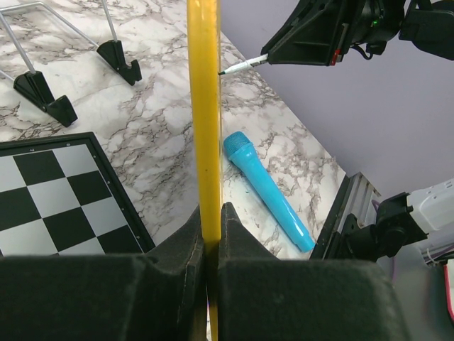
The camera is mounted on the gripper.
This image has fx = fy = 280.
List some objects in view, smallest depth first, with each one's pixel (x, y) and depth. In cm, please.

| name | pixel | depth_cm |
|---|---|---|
| black and white checkerboard | [53, 200] | 26.9 |
| blue toy microphone | [239, 149] | 46.2 |

